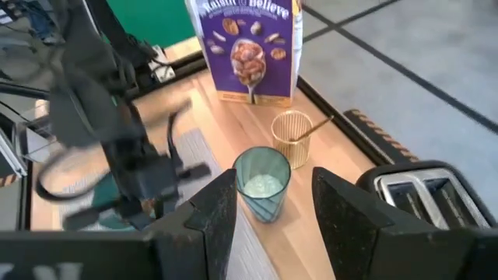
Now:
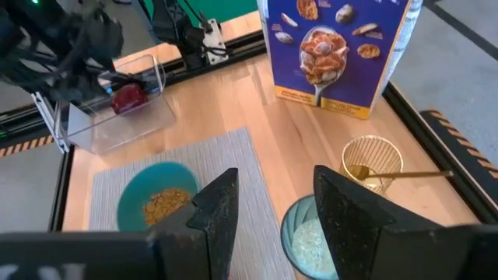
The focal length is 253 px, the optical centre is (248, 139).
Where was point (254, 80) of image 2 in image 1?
[199, 90]
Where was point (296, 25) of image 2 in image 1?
[224, 39]
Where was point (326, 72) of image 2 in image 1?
[253, 73]
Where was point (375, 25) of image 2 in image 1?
[277, 34]
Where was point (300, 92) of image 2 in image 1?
[237, 93]
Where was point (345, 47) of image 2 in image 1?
[262, 52]
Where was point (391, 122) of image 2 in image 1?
[308, 107]
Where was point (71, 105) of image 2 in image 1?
[28, 129]
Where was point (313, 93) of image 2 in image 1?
[247, 92]
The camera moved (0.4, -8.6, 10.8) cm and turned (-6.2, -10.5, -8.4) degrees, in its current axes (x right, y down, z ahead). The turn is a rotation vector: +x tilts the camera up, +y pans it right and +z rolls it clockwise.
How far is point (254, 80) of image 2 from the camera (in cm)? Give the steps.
Match in image 1: (199, 90)
Lens distortion: small
With the camera's turn undone = (199, 90) rotated by (6.2, 10.5, 8.4) degrees = (255, 59)
Disparity in y = 59 - 80 = -21 px
Pixels from centre = 59 - 139 = -80 px
Depth = (focal length · move down - pixels from centre · move ahead) / disparity = (253 · (-8.6) - (-80) · 10.8) / (-21) = (-2175.8 - (-864)) / (-21) = -1311.8 / (-21) = 62.5 cm
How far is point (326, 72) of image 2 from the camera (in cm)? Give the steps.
Match in image 1: (253, 73)
Lens distortion: small
With the camera's turn undone = (253, 73) rotated by (6.2, 10.5, 8.4) degrees = (313, 46)
Disparity in y = 46 - 72 = -26 px
Pixels from centre = 46 - 139 = -93 px
Depth = (focal length · move down - pixels from centre · move ahead) / disparity = (253 · (-8.6) - (-93) · 10.8) / (-26) = (-2175.8 - (-1004.4)) / (-26) = -1171.4 / (-26) = 45.1 cm
